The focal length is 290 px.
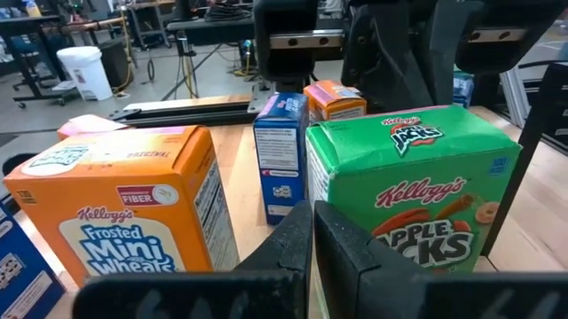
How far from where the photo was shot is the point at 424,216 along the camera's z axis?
114 mm

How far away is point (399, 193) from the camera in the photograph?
10.5 centimetres

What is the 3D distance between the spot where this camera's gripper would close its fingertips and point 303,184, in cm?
16.4

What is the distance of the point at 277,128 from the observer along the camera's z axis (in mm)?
247

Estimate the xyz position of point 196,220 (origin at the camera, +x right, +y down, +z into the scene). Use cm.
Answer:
(-3.6, 2.3, 11.5)

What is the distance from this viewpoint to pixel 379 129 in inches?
4.39

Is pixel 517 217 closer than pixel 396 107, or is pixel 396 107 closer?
pixel 396 107

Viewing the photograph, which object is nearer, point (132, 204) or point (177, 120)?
point (132, 204)

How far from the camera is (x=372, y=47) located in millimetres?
176

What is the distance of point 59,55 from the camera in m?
3.189

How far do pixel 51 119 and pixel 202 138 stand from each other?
3.947 m

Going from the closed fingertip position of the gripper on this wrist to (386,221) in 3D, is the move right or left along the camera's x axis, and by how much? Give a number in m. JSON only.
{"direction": "right", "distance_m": 0.028}

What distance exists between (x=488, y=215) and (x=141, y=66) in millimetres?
5359

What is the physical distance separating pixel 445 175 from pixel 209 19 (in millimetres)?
958

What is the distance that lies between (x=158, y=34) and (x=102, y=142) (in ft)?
20.096

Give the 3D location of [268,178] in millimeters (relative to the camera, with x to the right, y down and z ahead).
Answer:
(-17, 16, 276)

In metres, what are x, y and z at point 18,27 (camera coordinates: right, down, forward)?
(-2.960, -1.493, 3.149)

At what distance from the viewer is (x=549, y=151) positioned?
390mm

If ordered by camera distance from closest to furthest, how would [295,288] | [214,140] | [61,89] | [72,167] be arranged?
[295,288] < [72,167] < [214,140] < [61,89]

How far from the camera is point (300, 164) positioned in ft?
0.857

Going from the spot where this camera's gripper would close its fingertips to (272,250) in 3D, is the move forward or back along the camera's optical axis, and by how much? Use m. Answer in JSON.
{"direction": "back", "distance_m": 0.043}

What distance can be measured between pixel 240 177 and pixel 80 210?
0.922 ft

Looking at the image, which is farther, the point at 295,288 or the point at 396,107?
the point at 396,107

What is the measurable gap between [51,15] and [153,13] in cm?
234.0

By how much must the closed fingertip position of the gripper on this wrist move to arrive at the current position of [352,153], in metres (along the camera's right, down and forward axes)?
(0.013, -0.022, -0.009)

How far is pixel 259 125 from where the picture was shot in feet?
0.818

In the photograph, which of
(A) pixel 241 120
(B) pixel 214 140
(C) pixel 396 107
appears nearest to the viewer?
(C) pixel 396 107
